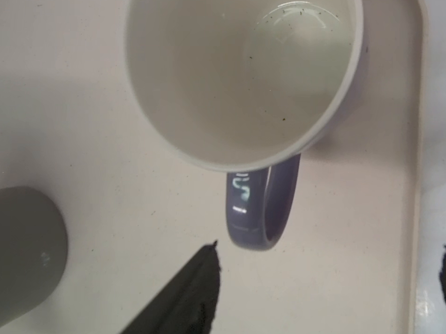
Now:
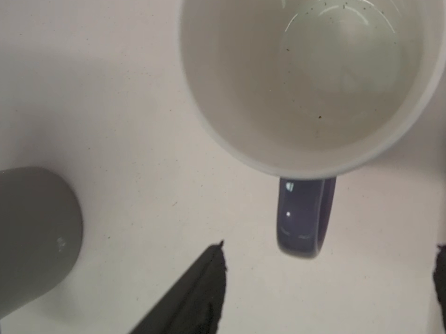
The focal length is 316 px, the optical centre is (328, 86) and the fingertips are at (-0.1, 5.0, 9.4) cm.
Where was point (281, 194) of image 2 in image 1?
[229, 190]
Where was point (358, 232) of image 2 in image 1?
[325, 226]
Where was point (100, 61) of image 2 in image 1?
[78, 81]
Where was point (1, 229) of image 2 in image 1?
out of view
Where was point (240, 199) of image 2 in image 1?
[215, 203]
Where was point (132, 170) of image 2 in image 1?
[112, 184]
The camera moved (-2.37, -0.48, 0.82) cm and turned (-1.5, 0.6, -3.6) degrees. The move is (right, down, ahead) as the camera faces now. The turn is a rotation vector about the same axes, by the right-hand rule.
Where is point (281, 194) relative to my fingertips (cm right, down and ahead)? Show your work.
Match in image 1: (229, 190)
Lens distortion: small
With the camera's turn undone = (229, 190) rotated by (1.5, -0.6, 3.6) degrees = (220, 175)
Disparity in x = 220 - 281 = -61 px
Pixels from centre = 220 - 328 = -108 px
Depth = (focal length * move right - pixels from centre * move ahead) / disparity = (316 * (-2.37) - (-108) * 0.82) / (-61) = (-748.92 - (-88.56)) / (-61) = -660.36 / (-61) = 10.8 cm
Right of the camera: about -1.6 cm
Down from the camera: about 3.5 cm
From the fingertips = (right, down, depth) - fingertips = (-1.6, 3.5, 10.8) - (-0.1, 5.0, 9.4) = (-1.5, -1.5, 1.4) cm
Would the fingertips close on that exact spot? no
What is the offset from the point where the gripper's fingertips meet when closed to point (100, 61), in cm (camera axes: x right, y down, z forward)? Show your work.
Match in image 1: (78, 81)
Lens distortion: small
With the camera's turn undone = (78, 81) rotated by (1.5, -0.6, 3.6) degrees = (73, 57)
Disparity in x = 73 - 100 = -27 px
Pixels from centre = 73 - 328 = -255 px
Depth = (focal length * move right - pixels from centre * move ahead) / disparity = (316 * (-2.37) - (-255) * 0.82) / (-27) = (-748.92 - (-209.1)) / (-27) = -539.82 / (-27) = 20.0 cm
Right of the camera = (x - centre x) * depth / focal length = (100 - 328) * 20.0 / 316 = -14.4 cm
Down from the camera = (y - centre y) * depth / focal length = (61 - 86) * 20.0 / 316 = -1.6 cm
From the fingertips = (right, down, depth) - fingertips = (-14.4, -1.6, 20.0) - (-0.1, 5.0, 9.4) = (-14.3, -6.6, 10.6) cm
Would the fingertips close on that exact spot? no
